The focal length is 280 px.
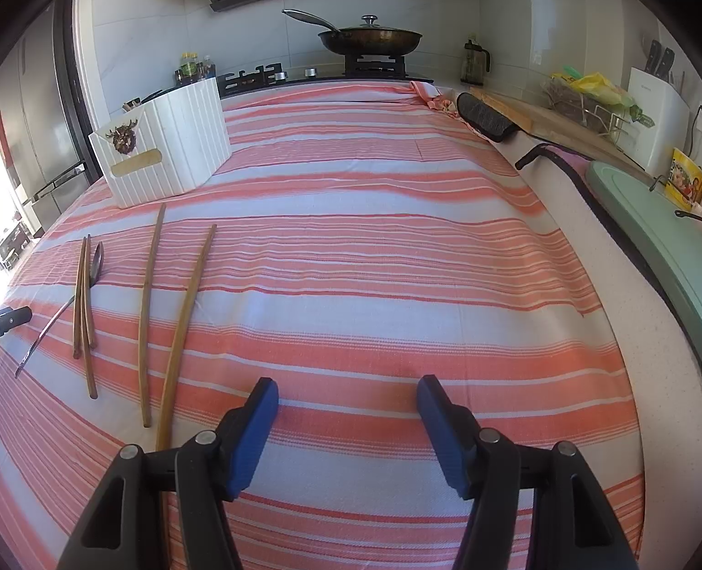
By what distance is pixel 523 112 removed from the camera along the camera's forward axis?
24.6 centimetres

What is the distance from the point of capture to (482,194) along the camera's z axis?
215 mm

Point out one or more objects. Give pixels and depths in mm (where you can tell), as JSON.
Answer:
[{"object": "cream ribbed utensil box", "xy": [167, 142], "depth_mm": 223}, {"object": "green board", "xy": [657, 229]}, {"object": "knife block", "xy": [657, 118]}, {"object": "metal spoon", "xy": [94, 267]}, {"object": "lidded pan", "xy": [369, 37]}]

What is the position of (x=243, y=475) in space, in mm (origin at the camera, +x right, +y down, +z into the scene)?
(-31, 54, 63)

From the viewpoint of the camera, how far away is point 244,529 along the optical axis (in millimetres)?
73

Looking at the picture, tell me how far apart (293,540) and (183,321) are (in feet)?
0.43

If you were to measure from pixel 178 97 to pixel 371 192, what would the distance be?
23.0 cm

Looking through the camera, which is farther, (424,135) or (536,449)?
(424,135)

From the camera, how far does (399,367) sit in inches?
4.86

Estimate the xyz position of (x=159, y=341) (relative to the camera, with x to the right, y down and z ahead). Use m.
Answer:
(-0.114, 0.032, 0.137)

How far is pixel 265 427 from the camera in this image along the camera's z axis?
9.0 cm

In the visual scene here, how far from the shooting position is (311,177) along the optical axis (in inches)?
10.10

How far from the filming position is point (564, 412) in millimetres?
94

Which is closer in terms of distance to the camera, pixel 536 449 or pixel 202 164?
pixel 536 449

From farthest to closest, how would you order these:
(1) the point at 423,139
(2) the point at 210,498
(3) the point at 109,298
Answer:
(1) the point at 423,139, (3) the point at 109,298, (2) the point at 210,498

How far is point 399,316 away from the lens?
0.14 metres

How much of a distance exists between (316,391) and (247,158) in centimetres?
31.5
